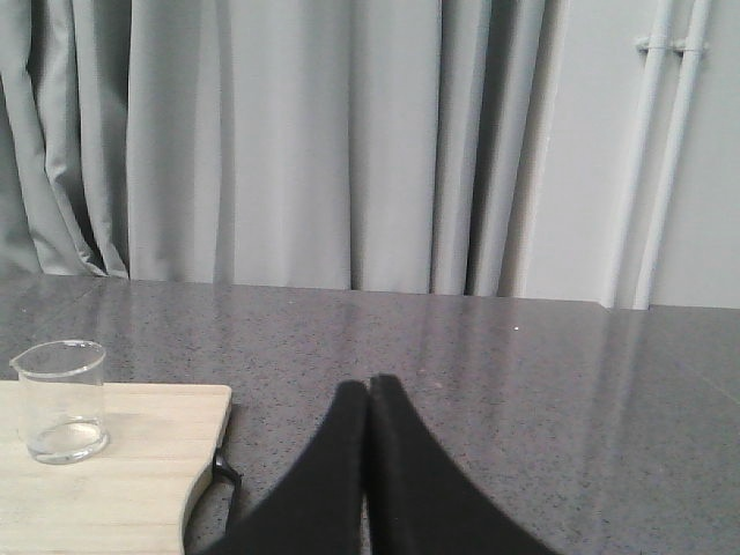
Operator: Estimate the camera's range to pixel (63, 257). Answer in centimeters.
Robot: 74.8 centimeters
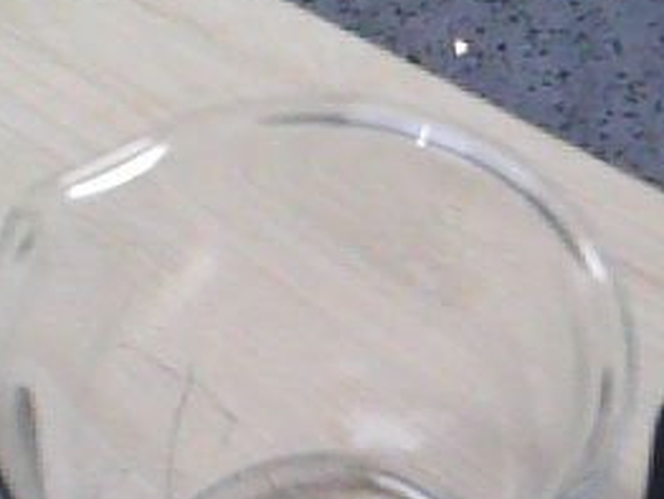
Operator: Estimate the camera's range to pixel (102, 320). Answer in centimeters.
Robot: 13.2 centimeters
